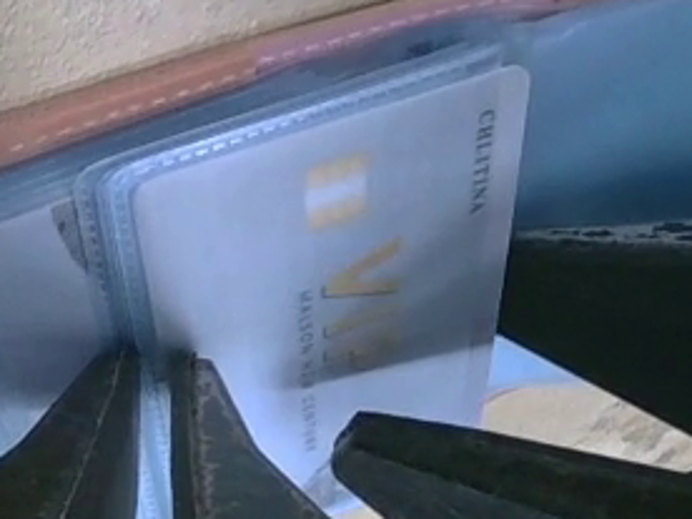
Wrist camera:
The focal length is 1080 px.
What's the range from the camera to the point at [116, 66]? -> 12.4 centimeters
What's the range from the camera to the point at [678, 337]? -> 16.4 centimeters
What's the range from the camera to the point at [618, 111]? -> 16.3 centimeters
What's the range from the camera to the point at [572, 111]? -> 15.8 centimeters
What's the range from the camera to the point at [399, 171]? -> 14.4 centimeters
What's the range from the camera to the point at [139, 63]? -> 12.5 centimeters
